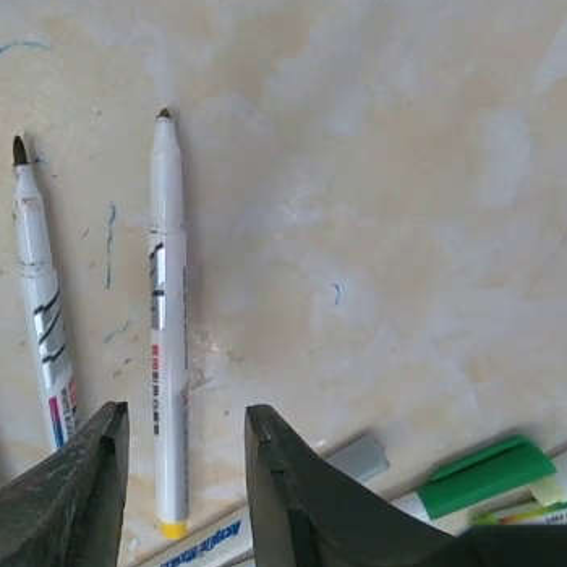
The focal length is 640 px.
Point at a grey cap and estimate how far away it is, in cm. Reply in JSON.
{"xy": [365, 456], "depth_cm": 19.8}
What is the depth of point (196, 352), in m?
0.190
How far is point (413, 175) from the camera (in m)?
0.173
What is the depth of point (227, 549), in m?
0.204
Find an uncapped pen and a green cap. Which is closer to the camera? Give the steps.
Uncapped pen: at (166, 302), depth ≈ 17.5 cm
Green cap: at (481, 477), depth ≈ 20.1 cm
Compare the depths: 17.5 < 20.1
Answer: uncapped pen
